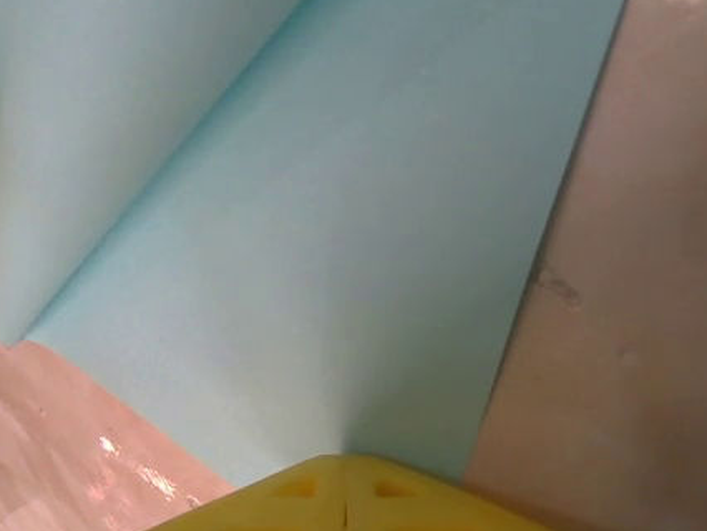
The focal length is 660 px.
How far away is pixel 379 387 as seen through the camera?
82 mm

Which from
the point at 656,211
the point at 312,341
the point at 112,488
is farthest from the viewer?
the point at 112,488

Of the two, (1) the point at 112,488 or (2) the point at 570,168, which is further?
(1) the point at 112,488

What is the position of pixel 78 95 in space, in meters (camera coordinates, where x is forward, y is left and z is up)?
(0.084, 0.036, 0.022)

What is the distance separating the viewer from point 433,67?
0.208 feet

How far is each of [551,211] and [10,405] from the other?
144 mm

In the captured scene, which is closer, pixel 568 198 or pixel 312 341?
pixel 568 198

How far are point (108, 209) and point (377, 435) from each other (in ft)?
0.170

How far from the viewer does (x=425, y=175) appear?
6.8 cm

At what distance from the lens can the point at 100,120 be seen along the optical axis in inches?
3.37

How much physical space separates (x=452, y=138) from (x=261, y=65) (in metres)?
0.025

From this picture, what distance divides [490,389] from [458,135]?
29 millimetres

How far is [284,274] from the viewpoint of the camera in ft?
0.276

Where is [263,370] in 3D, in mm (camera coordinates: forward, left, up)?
(93, 13, -15)

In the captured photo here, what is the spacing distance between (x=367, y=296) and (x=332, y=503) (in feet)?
0.079

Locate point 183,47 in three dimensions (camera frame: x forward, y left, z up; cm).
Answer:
(7.5, 2.0, 2.6)

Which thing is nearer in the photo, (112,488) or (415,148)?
(415,148)

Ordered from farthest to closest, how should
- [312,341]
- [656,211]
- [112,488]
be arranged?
[112,488] > [312,341] > [656,211]

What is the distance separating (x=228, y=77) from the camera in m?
0.077

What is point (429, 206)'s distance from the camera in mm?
69

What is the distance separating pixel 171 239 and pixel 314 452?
0.037 metres

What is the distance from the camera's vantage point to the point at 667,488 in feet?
0.218

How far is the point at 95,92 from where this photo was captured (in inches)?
3.25
